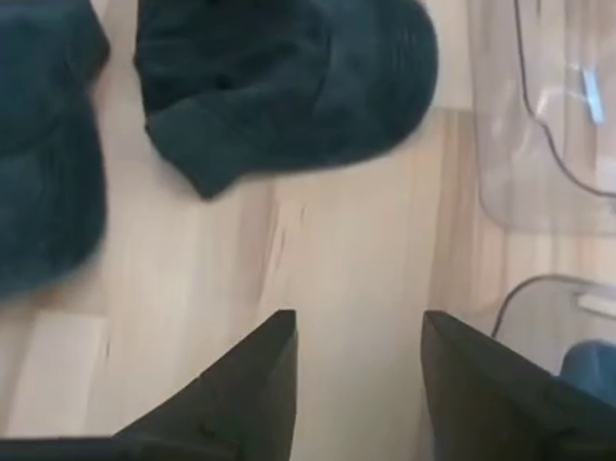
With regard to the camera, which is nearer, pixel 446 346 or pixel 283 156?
pixel 446 346

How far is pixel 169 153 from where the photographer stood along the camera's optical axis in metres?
0.323

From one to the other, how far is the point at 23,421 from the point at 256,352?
287 millimetres

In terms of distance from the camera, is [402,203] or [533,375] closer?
[533,375]

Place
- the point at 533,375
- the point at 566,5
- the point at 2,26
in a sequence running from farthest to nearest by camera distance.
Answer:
the point at 566,5
the point at 2,26
the point at 533,375

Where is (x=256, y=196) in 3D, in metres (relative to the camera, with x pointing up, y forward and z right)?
(0.022, 0.351, -0.034)

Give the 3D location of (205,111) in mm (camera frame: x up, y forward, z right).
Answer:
(72, 318, -62)

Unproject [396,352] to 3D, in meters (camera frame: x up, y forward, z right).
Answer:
(-0.079, 0.334, 0.057)

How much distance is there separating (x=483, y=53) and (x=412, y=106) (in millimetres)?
93

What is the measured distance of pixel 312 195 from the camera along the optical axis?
1.165ft

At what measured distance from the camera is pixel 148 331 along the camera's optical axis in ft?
1.059

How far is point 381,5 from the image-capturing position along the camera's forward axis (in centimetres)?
35.4

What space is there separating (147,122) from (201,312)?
12.3 centimetres

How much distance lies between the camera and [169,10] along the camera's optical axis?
35.0 cm

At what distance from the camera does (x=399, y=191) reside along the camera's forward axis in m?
0.362

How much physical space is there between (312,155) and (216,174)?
2.56 inches

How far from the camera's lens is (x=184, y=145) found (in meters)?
0.322

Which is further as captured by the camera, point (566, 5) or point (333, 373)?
point (566, 5)

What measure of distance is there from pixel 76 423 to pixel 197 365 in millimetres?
76

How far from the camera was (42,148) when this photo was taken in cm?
31.4

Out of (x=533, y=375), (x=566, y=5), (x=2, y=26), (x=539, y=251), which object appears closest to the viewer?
(x=533, y=375)

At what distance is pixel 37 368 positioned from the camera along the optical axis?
1.022 ft

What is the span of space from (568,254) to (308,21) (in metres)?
0.237
